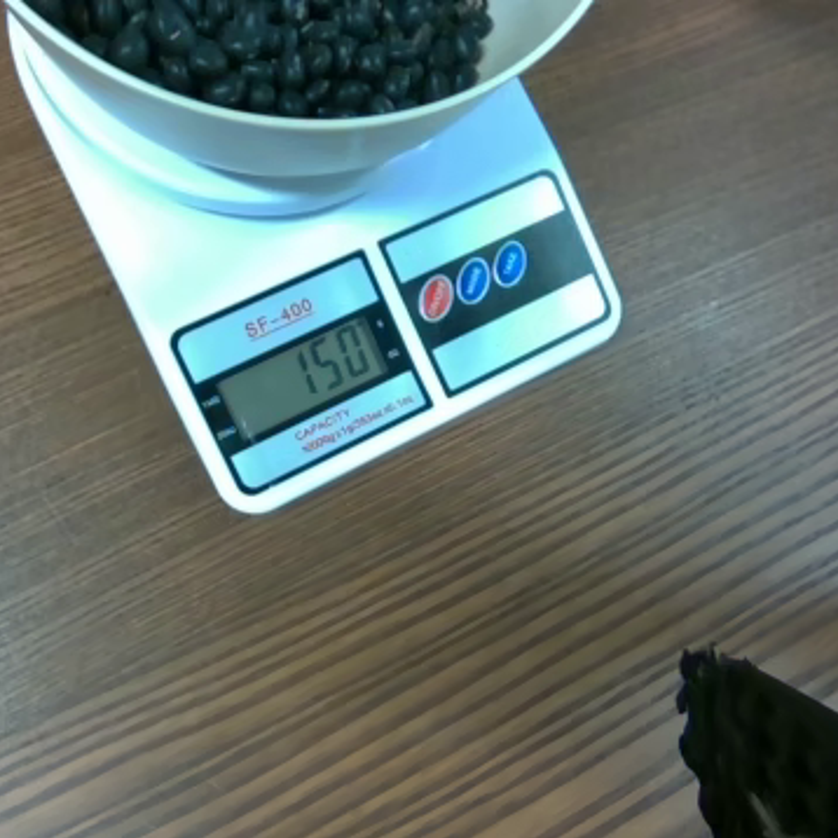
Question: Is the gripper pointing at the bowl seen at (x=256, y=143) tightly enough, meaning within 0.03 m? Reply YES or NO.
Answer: NO.

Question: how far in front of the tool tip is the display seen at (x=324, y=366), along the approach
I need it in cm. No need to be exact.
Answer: 15 cm from the fingertips.

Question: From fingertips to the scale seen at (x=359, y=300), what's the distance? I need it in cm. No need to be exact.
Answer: About 17 cm.

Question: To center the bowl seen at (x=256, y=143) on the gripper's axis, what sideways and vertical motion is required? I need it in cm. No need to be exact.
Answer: Move 2 cm left and 5 cm up.

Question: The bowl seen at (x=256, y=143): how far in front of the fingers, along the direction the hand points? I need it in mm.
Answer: 109 mm more.

